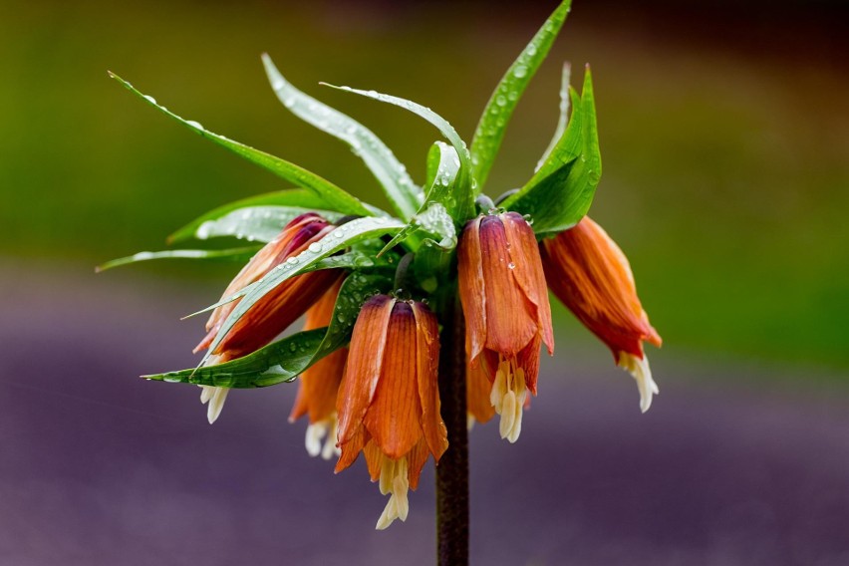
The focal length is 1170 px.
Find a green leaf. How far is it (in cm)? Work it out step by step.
Location: (269, 161)
Edges: (110, 76), (371, 213)
Apparent size = √((371 - 110)² + (213 - 76)²) = 295 px
Physical size ≈ 9.6 cm
Distance from the camera = focal length · physical size / apparent size = 1170 · 9.6 / 295 = 38.1 cm
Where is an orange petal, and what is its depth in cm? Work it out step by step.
Location: (428, 379)
Edges: (421, 303), (436, 460)
Apparent size = √((436 - 421)² + (460 - 303)²) = 158 px
Physical size ≈ 4.7 cm
Distance from the camera = focal length · physical size / apparent size = 1170 · 4.7 / 158 = 34.8 cm
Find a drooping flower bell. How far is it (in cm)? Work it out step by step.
Location: (392, 399)
Edges: (384, 528), (392, 297)
Apparent size = √((392 - 384)² + (528 - 297)²) = 231 px
Physical size ≈ 6.9 cm
Distance from the camera = focal length · physical size / apparent size = 1170 · 6.9 / 231 = 34.9 cm
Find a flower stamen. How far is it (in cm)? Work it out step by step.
Location: (509, 397)
Edges: (508, 358), (510, 441)
Apparent size = √((510 - 508)² + (441 - 358)²) = 83 px
Physical size ≈ 2.5 cm
Distance from the camera = focal length · physical size / apparent size = 1170 · 2.5 / 83 = 35.2 cm
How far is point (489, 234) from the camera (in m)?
0.350
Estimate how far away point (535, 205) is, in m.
0.371
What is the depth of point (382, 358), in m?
0.346
